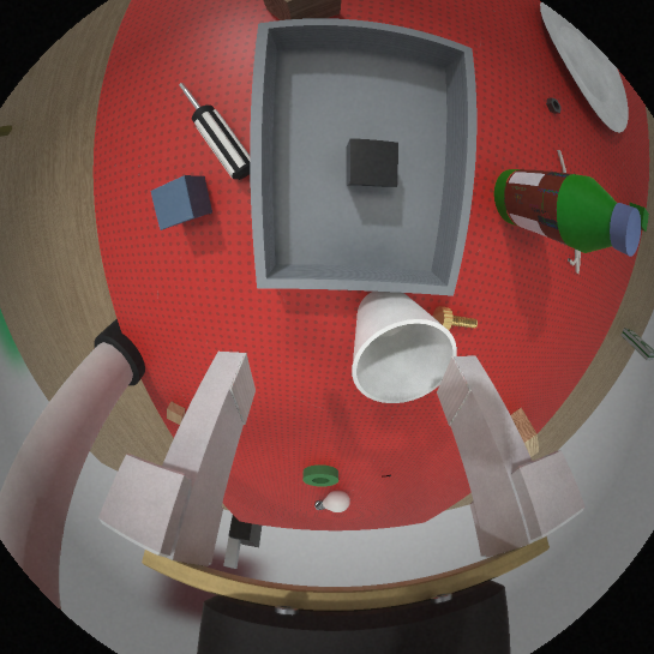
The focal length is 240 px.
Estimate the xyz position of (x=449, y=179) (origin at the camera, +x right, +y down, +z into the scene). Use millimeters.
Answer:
(95, -113, 146)

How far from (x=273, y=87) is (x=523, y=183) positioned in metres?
0.20

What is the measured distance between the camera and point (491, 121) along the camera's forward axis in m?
0.12

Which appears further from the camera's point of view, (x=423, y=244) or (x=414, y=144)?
(x=423, y=244)

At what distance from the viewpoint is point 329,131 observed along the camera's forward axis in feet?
0.45

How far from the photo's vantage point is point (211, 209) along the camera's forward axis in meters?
0.17

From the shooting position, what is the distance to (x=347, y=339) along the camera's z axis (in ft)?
0.79

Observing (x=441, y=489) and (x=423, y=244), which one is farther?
(x=441, y=489)

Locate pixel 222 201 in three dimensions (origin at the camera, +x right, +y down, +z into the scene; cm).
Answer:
(-8.6, -10.4, 16.8)

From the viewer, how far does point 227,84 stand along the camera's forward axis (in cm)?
11.1

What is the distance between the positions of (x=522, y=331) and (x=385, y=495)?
1.634 ft

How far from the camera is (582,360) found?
27.3cm

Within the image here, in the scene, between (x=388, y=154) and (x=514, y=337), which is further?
(x=514, y=337)

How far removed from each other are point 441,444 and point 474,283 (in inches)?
11.83

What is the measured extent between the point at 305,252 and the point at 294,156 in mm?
79

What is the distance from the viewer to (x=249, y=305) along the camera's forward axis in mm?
219

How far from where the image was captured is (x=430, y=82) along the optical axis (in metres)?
0.11
